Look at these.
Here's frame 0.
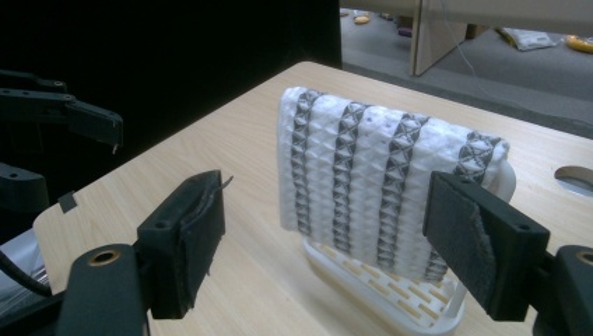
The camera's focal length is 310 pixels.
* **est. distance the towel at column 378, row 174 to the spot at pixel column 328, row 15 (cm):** 138.9
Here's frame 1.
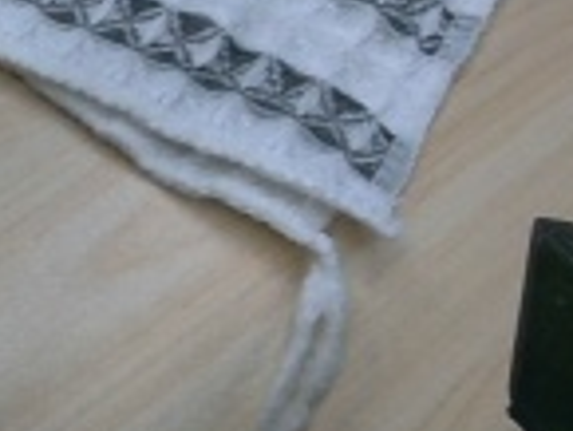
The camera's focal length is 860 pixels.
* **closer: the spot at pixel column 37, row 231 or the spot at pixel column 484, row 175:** spot at pixel column 37, row 231
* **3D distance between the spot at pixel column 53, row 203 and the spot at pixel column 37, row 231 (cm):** 0.6
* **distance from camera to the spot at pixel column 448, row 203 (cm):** 15.6
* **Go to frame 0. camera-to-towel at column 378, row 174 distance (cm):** 18.4
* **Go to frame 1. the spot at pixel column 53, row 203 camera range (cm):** 13.6
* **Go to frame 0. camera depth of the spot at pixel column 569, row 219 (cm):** 31.7
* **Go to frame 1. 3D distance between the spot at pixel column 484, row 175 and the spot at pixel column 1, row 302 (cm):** 8.7
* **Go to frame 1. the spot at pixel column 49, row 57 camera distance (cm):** 14.7
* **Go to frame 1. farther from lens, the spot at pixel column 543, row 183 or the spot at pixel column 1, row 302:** spot at pixel column 543, row 183
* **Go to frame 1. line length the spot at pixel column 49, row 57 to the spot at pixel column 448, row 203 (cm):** 7.4
